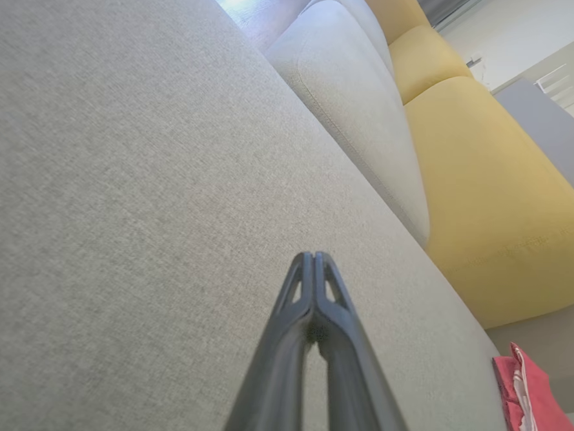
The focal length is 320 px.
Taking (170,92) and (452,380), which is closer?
(170,92)

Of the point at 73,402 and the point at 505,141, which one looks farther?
the point at 505,141

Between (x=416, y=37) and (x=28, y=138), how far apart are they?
8.673 feet

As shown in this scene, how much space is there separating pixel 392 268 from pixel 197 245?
0.835ft

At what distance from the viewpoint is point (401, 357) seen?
28.5 cm

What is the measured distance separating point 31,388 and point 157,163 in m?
0.124

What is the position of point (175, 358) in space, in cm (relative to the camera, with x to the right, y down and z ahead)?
(-5.4, 6.9, 15.1)

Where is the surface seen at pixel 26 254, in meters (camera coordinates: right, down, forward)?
(-0.105, 0.016, 0.130)

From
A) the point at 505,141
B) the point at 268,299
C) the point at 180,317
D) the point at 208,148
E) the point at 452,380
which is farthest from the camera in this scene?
the point at 505,141

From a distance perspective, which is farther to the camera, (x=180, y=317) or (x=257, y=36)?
(x=257, y=36)

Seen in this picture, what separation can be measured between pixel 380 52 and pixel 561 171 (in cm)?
108.9

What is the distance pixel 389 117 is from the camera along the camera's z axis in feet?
2.938

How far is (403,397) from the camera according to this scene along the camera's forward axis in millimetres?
262

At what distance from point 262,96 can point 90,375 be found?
28.3 centimetres

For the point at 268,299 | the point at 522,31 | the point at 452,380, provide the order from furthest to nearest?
the point at 522,31 → the point at 452,380 → the point at 268,299

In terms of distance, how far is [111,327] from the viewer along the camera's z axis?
140 mm

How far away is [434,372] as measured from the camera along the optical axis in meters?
0.321

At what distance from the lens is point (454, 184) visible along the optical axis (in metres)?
0.932

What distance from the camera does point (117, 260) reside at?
0.153m

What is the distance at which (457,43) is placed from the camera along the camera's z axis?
2.720m

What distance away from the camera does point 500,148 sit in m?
0.918

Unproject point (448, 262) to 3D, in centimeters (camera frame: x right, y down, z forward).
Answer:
(41.5, 11.9, 77.4)

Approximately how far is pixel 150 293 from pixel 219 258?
1.80 inches
